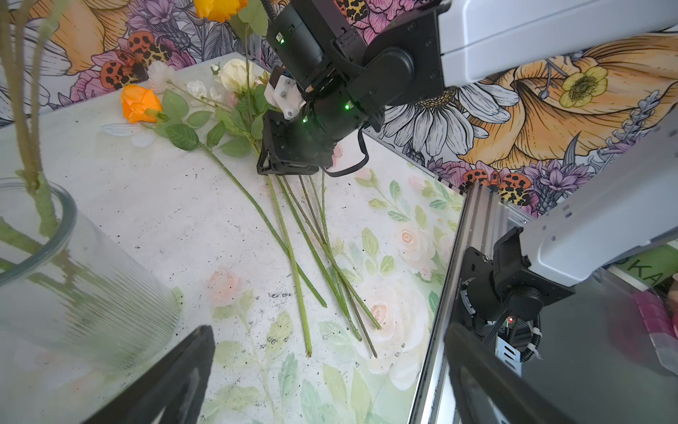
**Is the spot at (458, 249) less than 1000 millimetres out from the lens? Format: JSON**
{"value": true}

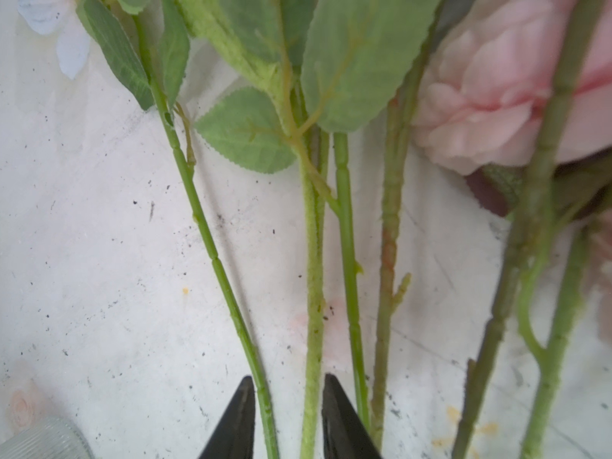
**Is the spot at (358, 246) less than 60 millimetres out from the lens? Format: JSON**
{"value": false}

